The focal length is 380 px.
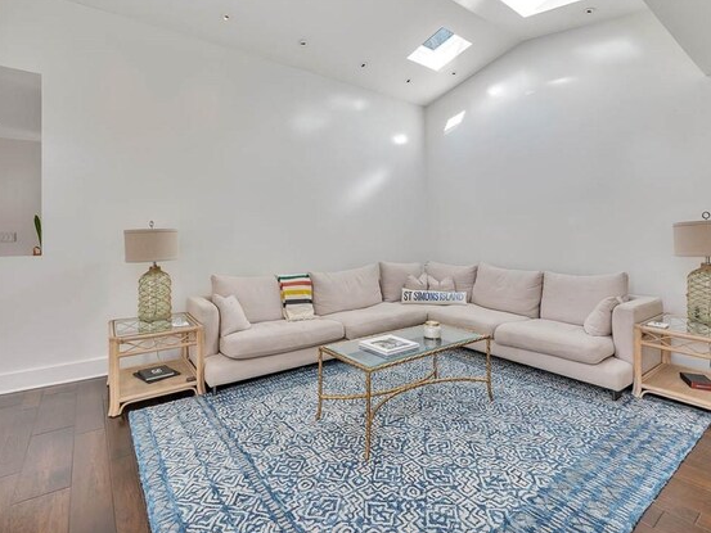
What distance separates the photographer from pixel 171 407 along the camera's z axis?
2.69 metres

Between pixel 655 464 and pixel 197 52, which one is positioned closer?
pixel 655 464

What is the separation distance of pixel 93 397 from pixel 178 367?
605 millimetres

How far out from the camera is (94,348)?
131 inches

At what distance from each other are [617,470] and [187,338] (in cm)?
303

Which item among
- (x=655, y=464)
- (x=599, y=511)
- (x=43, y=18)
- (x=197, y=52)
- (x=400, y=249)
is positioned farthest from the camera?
(x=400, y=249)

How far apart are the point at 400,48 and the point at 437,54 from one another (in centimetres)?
66

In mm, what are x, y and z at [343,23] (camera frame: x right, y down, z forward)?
(-109, -2347, 3643)

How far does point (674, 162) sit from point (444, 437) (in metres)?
3.11

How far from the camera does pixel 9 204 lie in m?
3.41

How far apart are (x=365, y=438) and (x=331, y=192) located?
10.3 ft

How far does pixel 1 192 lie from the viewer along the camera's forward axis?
11.1ft

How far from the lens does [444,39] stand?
4.24 meters

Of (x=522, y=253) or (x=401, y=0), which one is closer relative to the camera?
(x=401, y=0)

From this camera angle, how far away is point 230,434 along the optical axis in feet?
7.59

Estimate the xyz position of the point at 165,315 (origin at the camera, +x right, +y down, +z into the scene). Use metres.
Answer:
(-1.57, 0.40, 3.14)

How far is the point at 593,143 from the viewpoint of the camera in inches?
147

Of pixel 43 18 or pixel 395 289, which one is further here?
pixel 395 289

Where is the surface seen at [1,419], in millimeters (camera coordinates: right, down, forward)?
(-2358, 1021, 2555)

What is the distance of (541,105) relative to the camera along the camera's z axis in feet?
13.5

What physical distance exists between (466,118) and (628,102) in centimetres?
185

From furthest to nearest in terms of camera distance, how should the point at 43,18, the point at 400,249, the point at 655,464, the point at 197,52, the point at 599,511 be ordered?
the point at 400,249
the point at 197,52
the point at 43,18
the point at 655,464
the point at 599,511

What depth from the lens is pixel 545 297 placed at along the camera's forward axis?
12.2 ft
